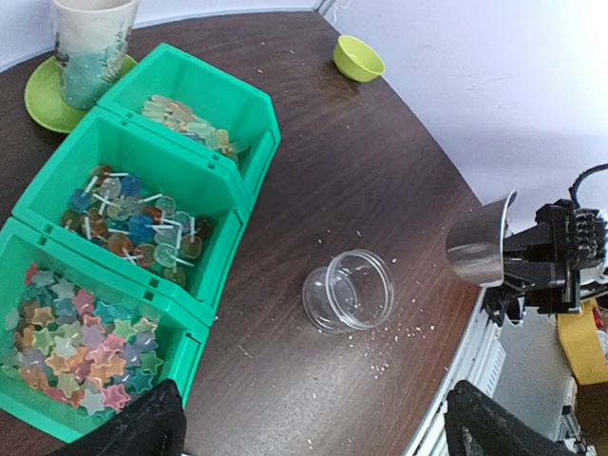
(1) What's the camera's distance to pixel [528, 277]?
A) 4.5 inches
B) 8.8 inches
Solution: B)
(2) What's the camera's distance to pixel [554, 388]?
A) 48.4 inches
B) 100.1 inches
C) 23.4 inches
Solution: C)
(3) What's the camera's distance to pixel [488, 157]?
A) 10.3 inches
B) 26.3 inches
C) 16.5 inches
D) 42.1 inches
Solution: B)
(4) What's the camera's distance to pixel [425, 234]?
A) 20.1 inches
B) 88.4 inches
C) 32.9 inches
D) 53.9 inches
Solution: A)
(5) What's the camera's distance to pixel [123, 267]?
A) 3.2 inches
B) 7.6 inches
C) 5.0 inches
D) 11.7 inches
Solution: B)
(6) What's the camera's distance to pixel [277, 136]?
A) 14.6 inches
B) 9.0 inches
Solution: A)
